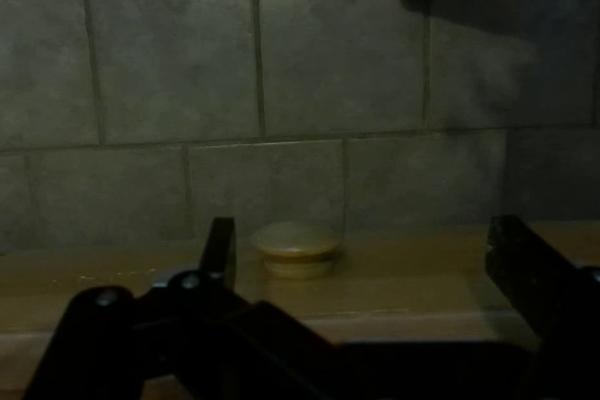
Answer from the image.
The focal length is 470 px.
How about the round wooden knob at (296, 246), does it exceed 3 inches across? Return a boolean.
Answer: false
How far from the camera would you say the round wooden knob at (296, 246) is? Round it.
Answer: It's roughly 21 centimetres from the lens.
